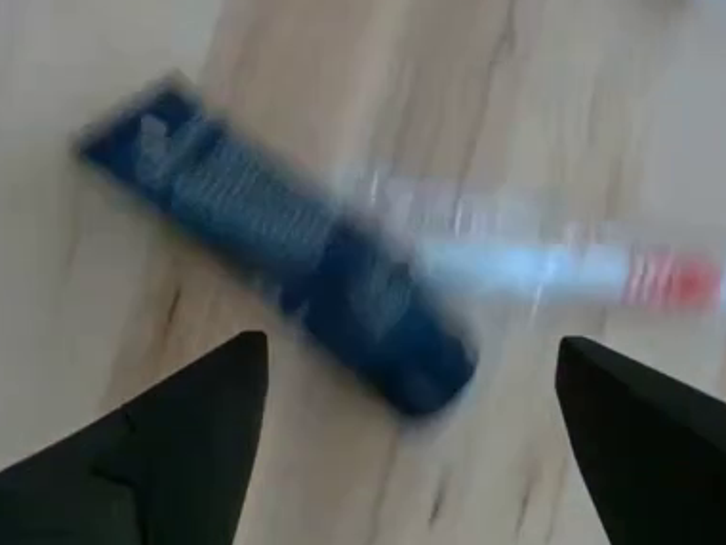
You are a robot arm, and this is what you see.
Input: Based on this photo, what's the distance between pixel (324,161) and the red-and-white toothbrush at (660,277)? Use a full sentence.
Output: The direct distance between pixel (324,161) and the red-and-white toothbrush at (660,277) works out to 10.1 cm.
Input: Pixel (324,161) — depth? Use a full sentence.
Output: Along the camera's viewing axis, pixel (324,161) is 16.4 cm out.
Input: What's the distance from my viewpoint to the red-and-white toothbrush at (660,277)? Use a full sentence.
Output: The red-and-white toothbrush at (660,277) has a depth from the camera of 17.7 cm.
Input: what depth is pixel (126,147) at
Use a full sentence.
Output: In this image, the depth of pixel (126,147) is roughly 13.5 cm.
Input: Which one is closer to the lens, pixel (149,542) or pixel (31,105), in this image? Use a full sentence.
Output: Of the two, pixel (149,542) and pixel (31,105), the one nearest the camera is pixel (149,542).
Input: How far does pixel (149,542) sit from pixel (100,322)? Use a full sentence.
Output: Measured in 3D, the distance from pixel (100,322) to pixel (149,542) is 10.5 cm.
